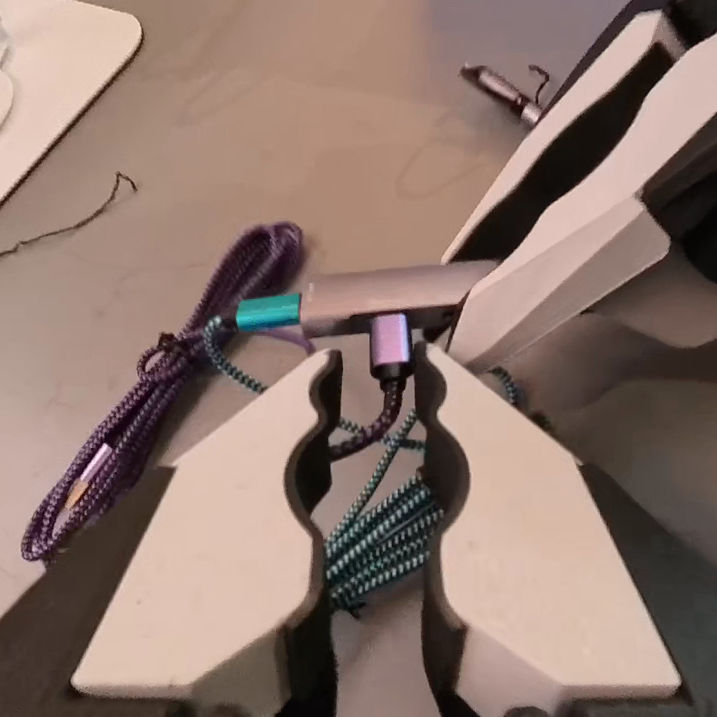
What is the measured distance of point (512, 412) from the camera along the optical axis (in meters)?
0.106

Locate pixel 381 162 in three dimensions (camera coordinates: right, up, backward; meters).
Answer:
(0.012, 0.088, -0.272)

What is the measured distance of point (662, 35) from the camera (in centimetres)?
14.5

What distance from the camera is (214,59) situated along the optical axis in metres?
0.345

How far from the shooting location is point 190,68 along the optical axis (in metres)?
0.348

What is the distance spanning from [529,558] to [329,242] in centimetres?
20.2

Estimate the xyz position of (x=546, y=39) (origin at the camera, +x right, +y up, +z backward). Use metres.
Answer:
(0.088, 0.145, -0.278)

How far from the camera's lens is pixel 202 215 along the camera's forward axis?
28.9 cm

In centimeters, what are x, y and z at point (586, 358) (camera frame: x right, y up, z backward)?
(8.1, -0.1, -20.0)

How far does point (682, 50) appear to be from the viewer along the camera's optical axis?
0.149 m

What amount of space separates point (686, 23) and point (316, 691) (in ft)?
0.698

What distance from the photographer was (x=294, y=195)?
0.914 ft

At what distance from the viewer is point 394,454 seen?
0.614 ft

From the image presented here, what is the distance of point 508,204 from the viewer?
0.161 m
